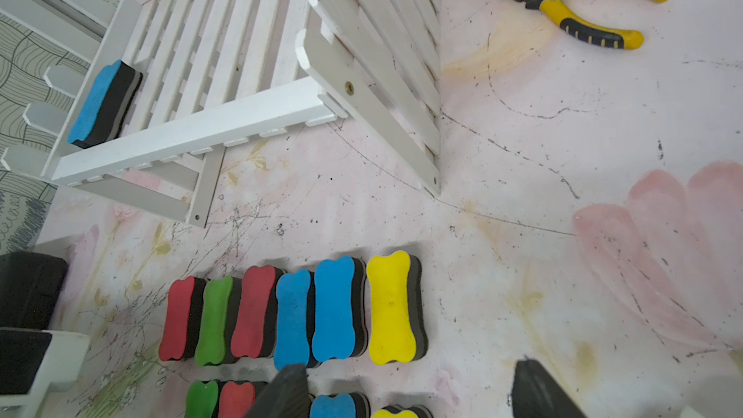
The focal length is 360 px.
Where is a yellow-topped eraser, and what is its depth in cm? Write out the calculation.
Position in the image: (395, 273)
Opposite edges: (371, 309), (421, 305)
Size in the image = √((421 - 371)² + (309 - 305)²) = 50 px
Physical size ≈ 3.6 cm
Distance = focal length · physical size / size in the image = 360 · 3.6 / 50 = 25.9 cm
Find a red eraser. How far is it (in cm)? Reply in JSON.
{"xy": [178, 344], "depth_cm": 33.6}
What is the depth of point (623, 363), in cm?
20.4
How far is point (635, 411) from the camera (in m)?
0.194
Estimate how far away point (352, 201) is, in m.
0.331
